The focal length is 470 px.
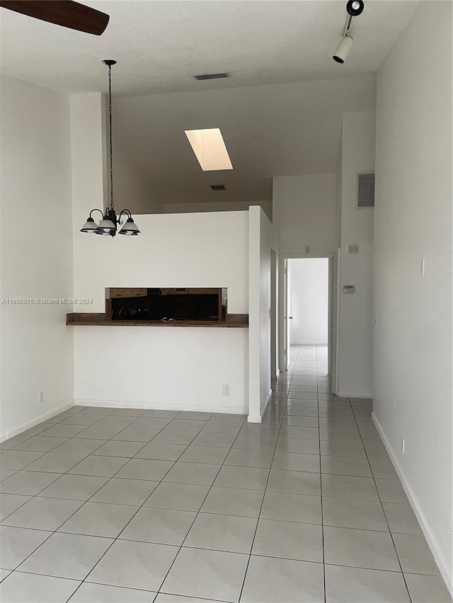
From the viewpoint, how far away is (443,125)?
2559 mm

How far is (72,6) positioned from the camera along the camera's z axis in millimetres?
2021

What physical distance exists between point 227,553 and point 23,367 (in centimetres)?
295

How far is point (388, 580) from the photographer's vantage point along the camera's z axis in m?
2.29

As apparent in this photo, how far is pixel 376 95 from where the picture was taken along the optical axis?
15.8 ft

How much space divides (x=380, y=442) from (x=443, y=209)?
2.50 meters

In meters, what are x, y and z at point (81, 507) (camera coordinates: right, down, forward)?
(-0.94, 1.34, 3.06)

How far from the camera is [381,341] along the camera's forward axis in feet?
14.1

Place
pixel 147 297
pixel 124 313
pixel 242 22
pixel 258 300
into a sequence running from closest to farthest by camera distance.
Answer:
pixel 242 22, pixel 258 300, pixel 124 313, pixel 147 297

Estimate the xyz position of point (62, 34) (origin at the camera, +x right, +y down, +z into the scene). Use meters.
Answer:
(-1.32, -2.14, 3.79)

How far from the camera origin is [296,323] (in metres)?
11.6

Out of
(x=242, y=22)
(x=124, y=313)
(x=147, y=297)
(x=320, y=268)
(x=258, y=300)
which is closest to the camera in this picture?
(x=242, y=22)

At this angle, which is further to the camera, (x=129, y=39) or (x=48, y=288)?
(x=48, y=288)

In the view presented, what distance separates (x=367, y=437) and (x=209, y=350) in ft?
6.12

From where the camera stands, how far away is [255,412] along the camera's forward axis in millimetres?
4922

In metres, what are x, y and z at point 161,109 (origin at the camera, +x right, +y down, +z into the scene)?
(-0.80, -2.36, 5.79)

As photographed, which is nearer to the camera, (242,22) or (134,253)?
(242,22)

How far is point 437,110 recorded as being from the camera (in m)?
2.69

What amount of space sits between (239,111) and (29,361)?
377 centimetres

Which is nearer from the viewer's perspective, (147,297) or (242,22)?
(242,22)

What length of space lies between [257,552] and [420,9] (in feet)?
11.8

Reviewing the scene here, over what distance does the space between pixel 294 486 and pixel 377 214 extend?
2724 millimetres

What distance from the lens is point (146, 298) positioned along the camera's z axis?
299 inches
